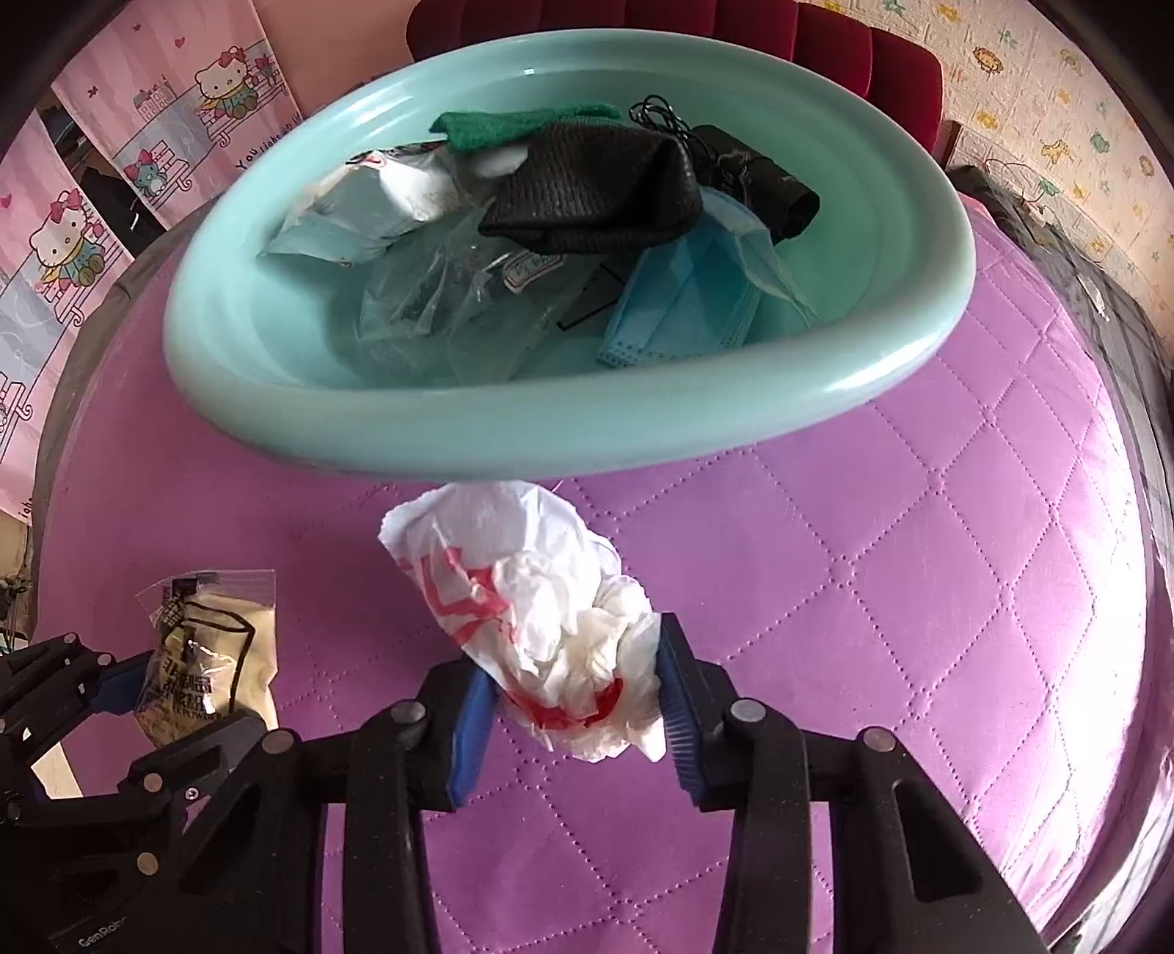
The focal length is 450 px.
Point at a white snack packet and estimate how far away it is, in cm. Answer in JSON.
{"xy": [511, 571], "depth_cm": 8.9}
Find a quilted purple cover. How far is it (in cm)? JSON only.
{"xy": [927, 564], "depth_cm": 12.6}
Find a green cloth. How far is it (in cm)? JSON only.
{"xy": [470, 130], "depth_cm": 10.3}
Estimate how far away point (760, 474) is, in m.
0.147
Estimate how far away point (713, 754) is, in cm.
6.7
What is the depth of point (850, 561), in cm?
13.2
